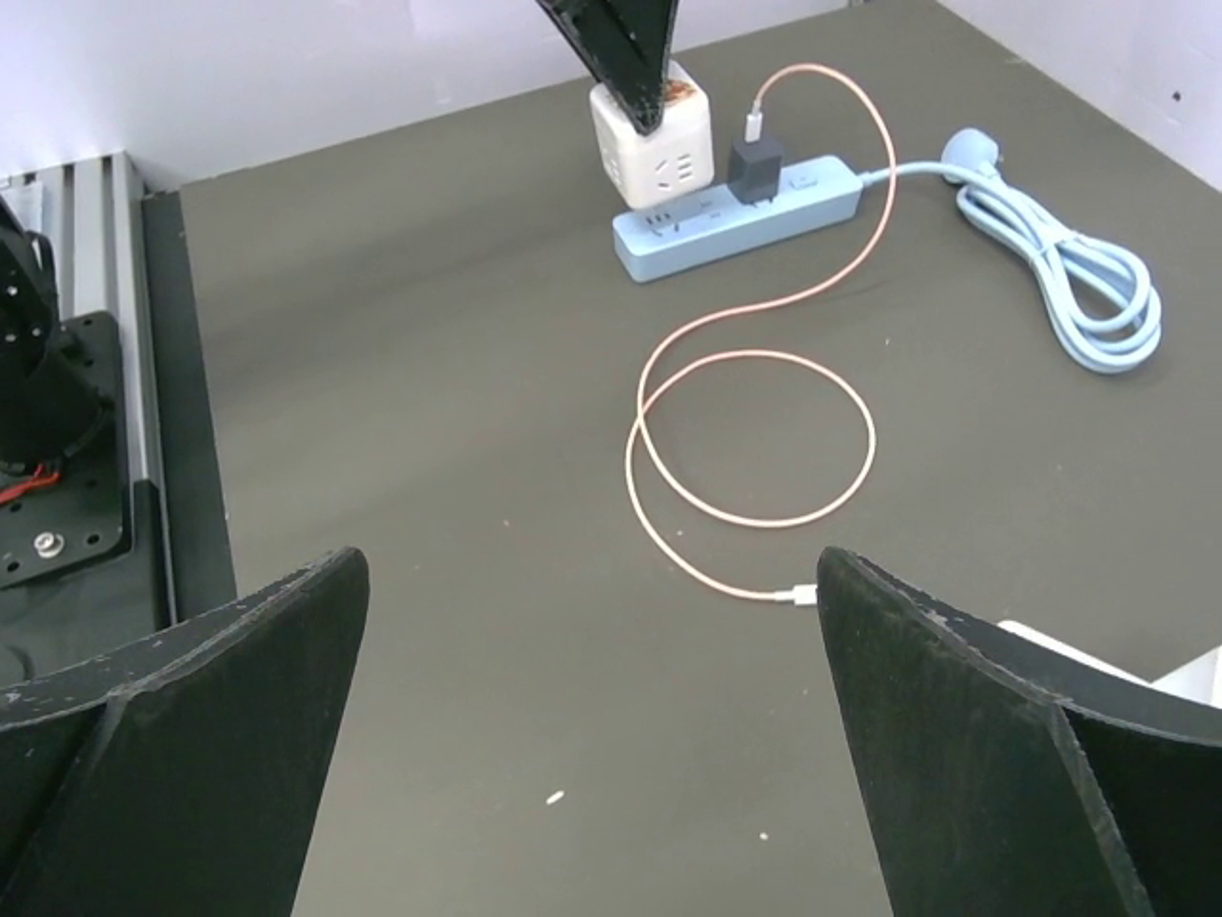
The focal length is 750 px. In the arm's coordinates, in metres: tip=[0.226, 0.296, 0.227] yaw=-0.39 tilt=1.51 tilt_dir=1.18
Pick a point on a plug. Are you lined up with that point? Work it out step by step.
Plug: pixel (659, 167)
Spot straight below the gripper: (609, 808)
Gap right in the image ≈ 0.030 m
Gap up in the image ≈ 0.322 m
Image right, in the arm's axes = (cos(yaw), sin(yaw)) = (cos(-0.39), sin(-0.39)) = (0.925, -0.380)
Image up, in the arm's axes = (-sin(yaw), cos(yaw)) = (0.380, 0.925)
Move = gap right · image right + gap up · image up = 0.030 · (0.925, -0.380) + 0.322 · (0.380, 0.925) = (0.150, 0.286) m
Target = tip + move = (0.226, 0.296) + (0.150, 0.286) = (0.376, 0.582) m
Length of the move = √(0.150² + 0.286²) = 0.323 m
Lined up (within 0.02 m)? 0.323 ≥ 0.02, so no
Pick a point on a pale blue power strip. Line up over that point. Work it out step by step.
Pale blue power strip: pixel (684, 234)
Spot straight below the gripper: (609, 808)
Gap right in the image ≈ 0.049 m
Gap up in the image ≈ 0.341 m
Image right, in the arm's axes = (cos(yaw), sin(yaw)) = (cos(-0.39), sin(-0.39)) = (0.925, -0.380)
Image up, in the arm's axes = (-sin(yaw), cos(yaw)) = (0.380, 0.925)
Move = gap right · image right + gap up · image up = 0.049 · (0.925, -0.380) + 0.341 · (0.380, 0.925) = (0.175, 0.297) m
Target = tip + move = (0.226, 0.296) + (0.175, 0.297) = (0.401, 0.593) m
Length of the move = √(0.175² + 0.297²) = 0.345 m
Lined up already (within 0.02 m)? 0.345 ≥ 0.02, so no
